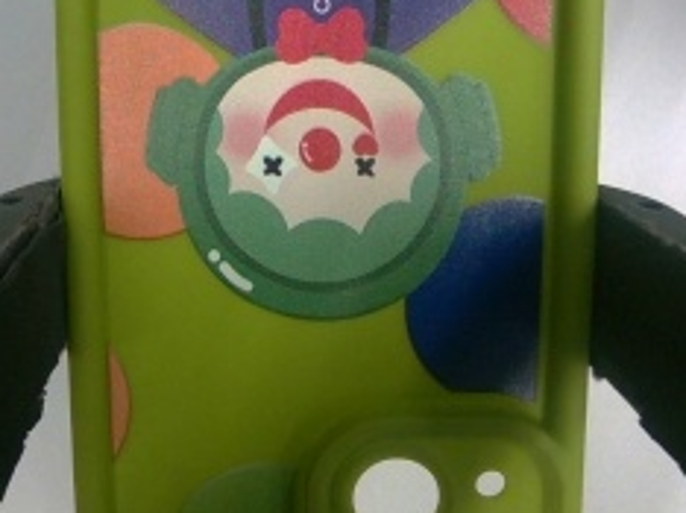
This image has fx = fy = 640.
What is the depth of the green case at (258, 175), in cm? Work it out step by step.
Physical size ≈ 6.9 cm
Edge pixels: (63, 175), (593, 175)
Apparent size = 593 - 63 = 530 px
Distance from the camera = focal length × physical size / apparent size = 640 × 6.9 / 530 = 8.3 cm
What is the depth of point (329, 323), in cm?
8.5
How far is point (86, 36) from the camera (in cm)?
8.2
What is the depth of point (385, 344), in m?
0.09
